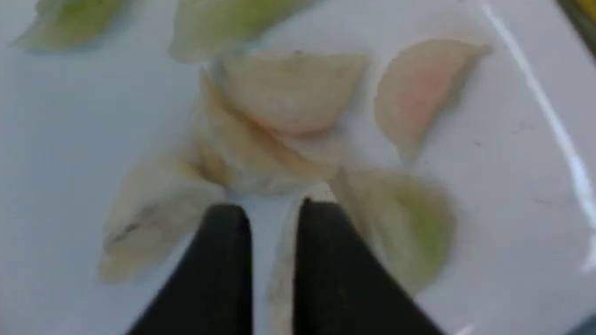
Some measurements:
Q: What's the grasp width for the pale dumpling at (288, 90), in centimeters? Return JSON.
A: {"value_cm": 3.0}
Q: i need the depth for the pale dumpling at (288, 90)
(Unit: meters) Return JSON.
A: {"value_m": 0.287}
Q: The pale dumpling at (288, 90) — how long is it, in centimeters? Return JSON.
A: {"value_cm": 4.6}
